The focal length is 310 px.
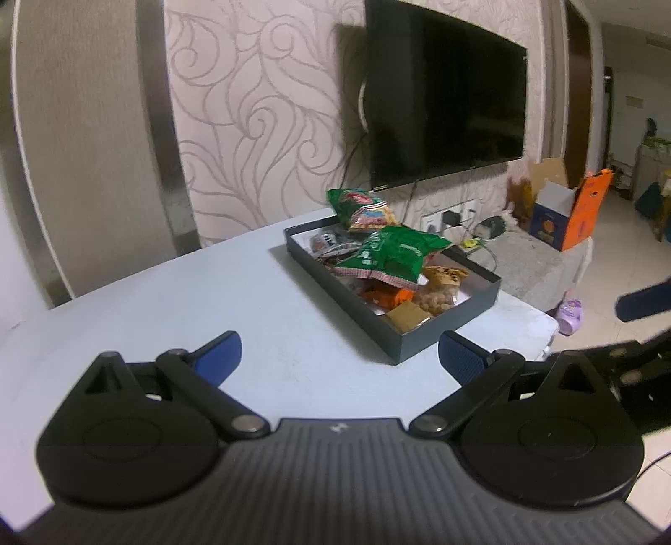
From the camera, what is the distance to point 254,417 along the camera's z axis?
0.208 ft

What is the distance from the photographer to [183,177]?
0.55 m

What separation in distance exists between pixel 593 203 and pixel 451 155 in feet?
2.95

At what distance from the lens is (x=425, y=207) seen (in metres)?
1.08

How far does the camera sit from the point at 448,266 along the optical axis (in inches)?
17.32

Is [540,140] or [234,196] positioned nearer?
[234,196]

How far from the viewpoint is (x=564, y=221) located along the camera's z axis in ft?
3.68

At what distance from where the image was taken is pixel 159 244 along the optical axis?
0.58 metres

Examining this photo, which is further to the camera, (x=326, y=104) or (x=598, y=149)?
(x=598, y=149)

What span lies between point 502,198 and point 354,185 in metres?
0.95

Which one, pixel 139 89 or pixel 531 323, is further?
pixel 139 89

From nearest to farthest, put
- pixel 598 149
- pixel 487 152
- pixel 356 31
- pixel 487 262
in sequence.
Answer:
pixel 356 31, pixel 487 152, pixel 487 262, pixel 598 149

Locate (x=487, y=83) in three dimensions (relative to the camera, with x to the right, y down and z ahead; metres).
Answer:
(0.530, -0.627, 0.903)

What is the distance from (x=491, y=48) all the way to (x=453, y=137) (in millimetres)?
422

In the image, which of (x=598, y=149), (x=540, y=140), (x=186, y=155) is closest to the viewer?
(x=186, y=155)

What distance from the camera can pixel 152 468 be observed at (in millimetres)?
41

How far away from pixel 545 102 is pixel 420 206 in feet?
3.96

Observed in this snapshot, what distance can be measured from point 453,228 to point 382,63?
760mm

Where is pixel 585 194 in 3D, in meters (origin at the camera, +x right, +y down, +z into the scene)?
(1.080, -0.280, 1.038)

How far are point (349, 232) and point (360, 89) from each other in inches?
17.19

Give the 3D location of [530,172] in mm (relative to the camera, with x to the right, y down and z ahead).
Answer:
(912, -407, 1253)

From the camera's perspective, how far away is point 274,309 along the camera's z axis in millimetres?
404

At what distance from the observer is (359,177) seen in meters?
0.88
